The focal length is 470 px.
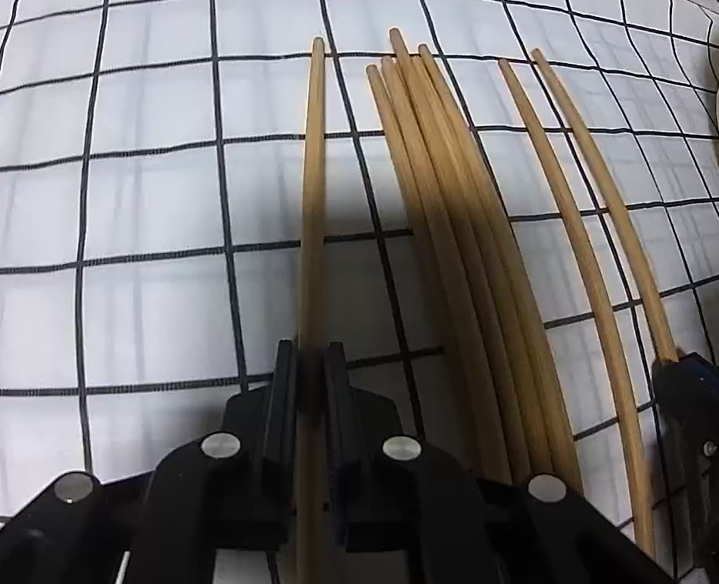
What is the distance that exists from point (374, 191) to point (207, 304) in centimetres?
6.4

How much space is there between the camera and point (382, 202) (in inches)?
5.94

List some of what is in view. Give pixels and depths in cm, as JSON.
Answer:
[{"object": "white checked cloth", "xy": [41, 184], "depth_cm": 12.8}]

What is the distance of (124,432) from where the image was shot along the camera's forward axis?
11.4cm

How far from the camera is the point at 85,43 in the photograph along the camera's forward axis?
0.14 m

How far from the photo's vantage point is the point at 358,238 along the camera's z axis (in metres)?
0.14

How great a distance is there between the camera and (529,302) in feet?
0.48

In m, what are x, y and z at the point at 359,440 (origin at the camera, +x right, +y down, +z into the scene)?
(0.000, 0.027, 0.084)

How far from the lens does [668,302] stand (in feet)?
0.54

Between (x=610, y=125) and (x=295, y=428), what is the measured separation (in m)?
0.19

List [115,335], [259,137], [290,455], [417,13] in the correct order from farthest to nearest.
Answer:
[417,13], [259,137], [115,335], [290,455]

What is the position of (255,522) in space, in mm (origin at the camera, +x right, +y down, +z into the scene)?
(-15, 37, 68)

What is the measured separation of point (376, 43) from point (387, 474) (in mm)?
162

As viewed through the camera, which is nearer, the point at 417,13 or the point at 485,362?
the point at 485,362

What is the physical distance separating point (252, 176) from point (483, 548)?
0.12 metres

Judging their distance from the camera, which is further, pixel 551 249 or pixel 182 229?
pixel 551 249

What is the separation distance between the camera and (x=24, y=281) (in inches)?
4.64

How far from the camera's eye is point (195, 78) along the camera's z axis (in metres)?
0.15
